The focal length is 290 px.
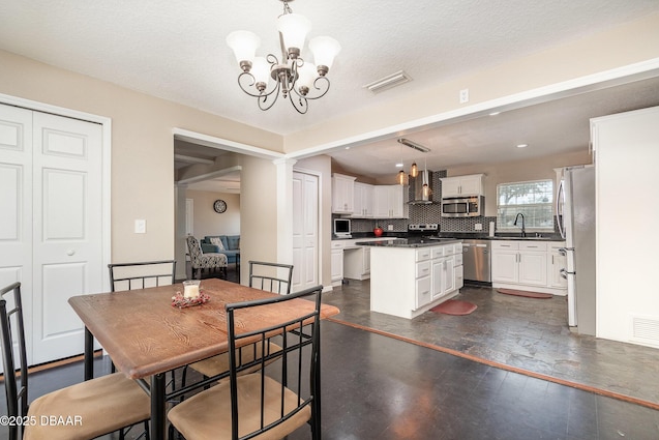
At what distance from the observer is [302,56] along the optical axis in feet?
7.31

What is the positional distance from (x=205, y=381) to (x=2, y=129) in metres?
2.68

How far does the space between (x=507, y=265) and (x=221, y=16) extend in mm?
5569

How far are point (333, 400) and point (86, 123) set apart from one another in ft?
10.0

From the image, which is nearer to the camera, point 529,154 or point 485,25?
point 485,25

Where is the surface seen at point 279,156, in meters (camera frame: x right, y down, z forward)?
(-0.69, -0.87, 4.05)

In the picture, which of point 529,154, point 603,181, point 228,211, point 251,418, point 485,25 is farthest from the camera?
point 228,211

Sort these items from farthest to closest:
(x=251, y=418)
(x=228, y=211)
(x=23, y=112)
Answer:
(x=228, y=211), (x=23, y=112), (x=251, y=418)

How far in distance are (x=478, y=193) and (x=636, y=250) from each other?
3264 mm

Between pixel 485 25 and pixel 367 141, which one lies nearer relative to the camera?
pixel 485 25

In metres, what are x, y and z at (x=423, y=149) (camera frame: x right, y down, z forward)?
(1.45, -1.09, 4.52)

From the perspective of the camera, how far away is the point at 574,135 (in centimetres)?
408

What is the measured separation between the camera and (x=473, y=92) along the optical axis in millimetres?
2506

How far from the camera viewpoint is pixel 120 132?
2708mm

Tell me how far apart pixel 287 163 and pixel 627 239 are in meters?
3.82

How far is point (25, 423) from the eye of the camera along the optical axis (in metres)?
1.08

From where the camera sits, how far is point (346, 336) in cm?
303

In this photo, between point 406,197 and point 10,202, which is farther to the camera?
point 406,197

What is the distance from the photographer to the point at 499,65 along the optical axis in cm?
236

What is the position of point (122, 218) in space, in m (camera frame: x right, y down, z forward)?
(-1.91, -0.01, 2.70)

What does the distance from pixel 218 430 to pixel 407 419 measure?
1195 mm

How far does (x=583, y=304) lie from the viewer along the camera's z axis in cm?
309

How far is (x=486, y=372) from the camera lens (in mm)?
2297
